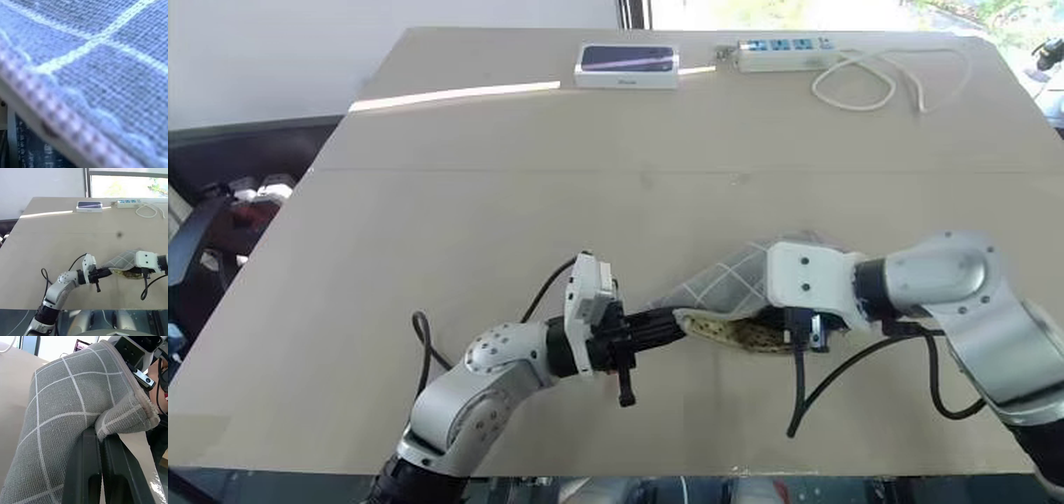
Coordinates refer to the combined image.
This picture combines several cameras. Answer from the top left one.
Let me know the depth of point (155, 35). Answer in a sentence.
Seen from the camera, point (155, 35) lies at a depth of 68 millimetres.
camera to point (94, 26) distance pls
Answer in a sentence.
Along the camera's viewing axis, point (94, 26) is 69 millimetres out.
Depth estimate for point (76, 1), please. Answer in a sentence.
From the lens, point (76, 1) is about 73 millimetres away.
Quick one: depth of point (43, 41)? Answer in a sentence.
The distance between the camera and point (43, 41) comes out to 63 millimetres.
